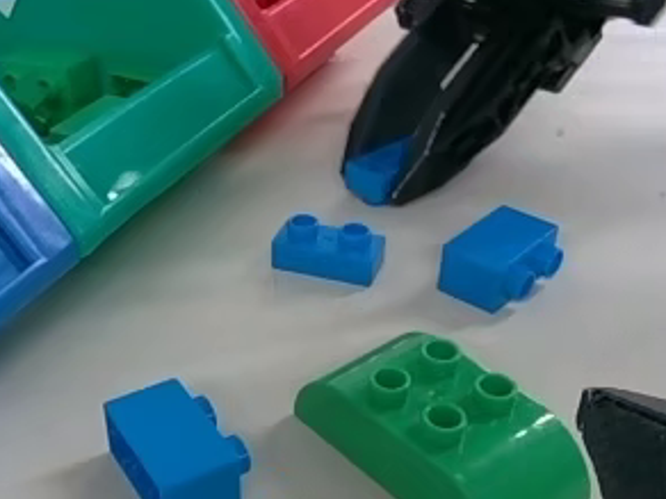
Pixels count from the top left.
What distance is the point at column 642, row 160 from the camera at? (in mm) 324 millimeters
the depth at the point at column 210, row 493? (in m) 0.183 meters
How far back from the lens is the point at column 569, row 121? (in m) 0.351 meters
